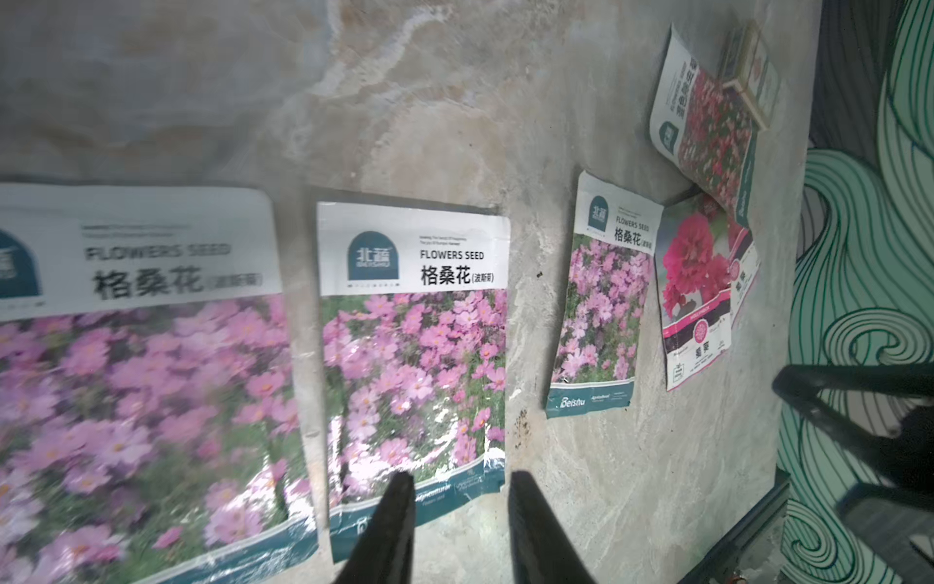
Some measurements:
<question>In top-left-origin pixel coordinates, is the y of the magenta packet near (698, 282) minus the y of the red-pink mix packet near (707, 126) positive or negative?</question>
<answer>Positive</answer>
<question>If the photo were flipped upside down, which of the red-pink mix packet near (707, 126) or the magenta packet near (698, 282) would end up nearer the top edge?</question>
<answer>The magenta packet</answer>
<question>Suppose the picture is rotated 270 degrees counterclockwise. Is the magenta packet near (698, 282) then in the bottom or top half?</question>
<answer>Bottom</answer>
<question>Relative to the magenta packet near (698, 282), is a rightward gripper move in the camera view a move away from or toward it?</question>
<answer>Toward</answer>
